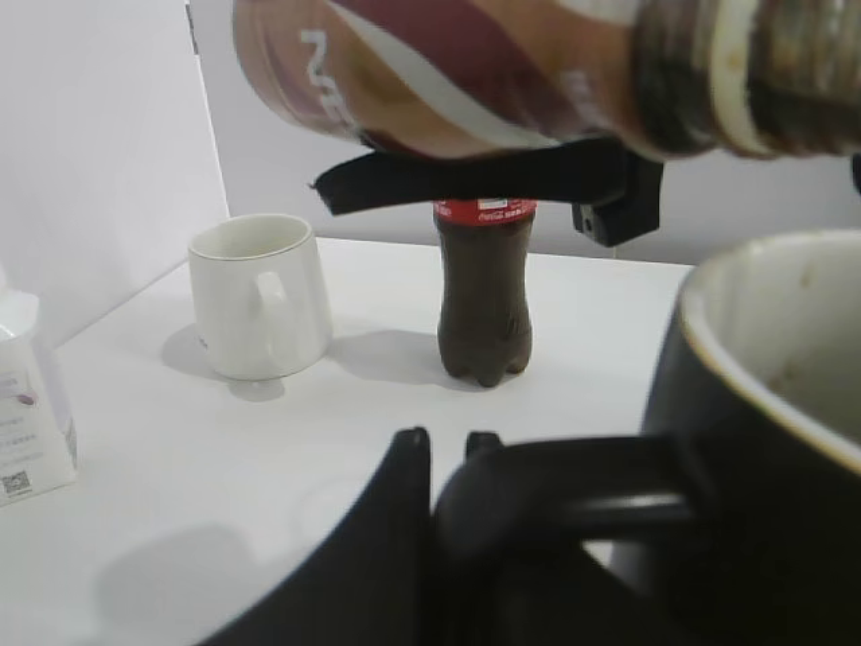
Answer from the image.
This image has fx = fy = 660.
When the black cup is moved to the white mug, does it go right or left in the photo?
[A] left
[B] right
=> A
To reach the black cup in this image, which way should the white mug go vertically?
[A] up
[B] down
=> B
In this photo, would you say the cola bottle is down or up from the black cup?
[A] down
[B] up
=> B
